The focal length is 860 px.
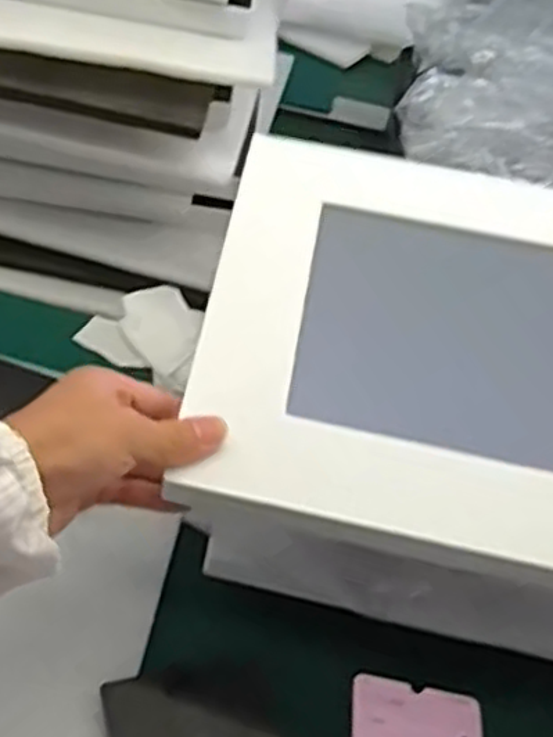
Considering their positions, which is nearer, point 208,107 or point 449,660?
point 449,660

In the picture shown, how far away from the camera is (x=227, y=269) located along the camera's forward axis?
46.7 centimetres

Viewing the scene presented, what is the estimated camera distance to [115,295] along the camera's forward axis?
63.0 cm

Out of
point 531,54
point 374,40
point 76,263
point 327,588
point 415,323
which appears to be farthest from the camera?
point 374,40

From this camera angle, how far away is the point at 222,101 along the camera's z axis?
589 millimetres

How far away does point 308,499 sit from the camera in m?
0.396

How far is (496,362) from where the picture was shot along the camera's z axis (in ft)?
1.831

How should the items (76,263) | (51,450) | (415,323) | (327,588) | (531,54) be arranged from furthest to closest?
(531,54) > (76,263) > (415,323) > (327,588) > (51,450)

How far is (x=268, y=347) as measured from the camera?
44.1 centimetres

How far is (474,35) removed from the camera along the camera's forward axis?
79.4cm

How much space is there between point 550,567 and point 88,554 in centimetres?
23.2

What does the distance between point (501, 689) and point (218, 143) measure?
381mm

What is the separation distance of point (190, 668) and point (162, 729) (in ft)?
0.114

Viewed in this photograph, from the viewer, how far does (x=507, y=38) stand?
31.16 inches

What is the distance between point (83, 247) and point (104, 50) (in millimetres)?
159

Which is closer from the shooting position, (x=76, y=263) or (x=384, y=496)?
(x=384, y=496)

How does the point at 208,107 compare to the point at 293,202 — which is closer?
the point at 293,202

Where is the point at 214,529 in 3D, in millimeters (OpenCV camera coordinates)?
(-35, 87, 461)

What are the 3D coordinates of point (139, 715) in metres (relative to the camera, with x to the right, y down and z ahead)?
(-0.068, 0.170, 0.417)

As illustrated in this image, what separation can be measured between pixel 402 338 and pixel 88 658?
0.287m

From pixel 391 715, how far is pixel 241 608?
0.091m

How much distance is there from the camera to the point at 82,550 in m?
0.464

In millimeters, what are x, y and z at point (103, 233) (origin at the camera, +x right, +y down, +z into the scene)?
(-134, -105, 648)
